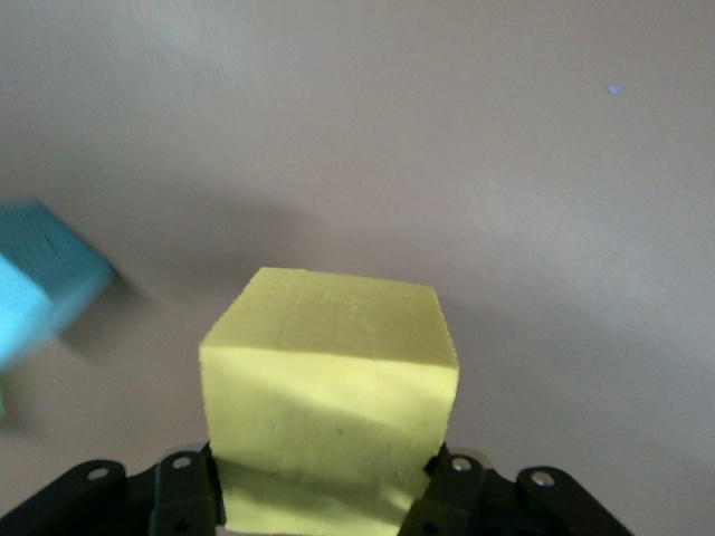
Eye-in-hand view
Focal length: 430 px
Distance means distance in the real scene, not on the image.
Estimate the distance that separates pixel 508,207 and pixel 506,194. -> roughly 0.8 cm
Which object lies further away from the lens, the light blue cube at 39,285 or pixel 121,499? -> The light blue cube at 39,285 is the farther one.
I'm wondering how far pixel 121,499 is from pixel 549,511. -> It's about 10.0 cm.
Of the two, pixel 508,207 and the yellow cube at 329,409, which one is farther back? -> Pixel 508,207.
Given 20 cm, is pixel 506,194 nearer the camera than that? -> no
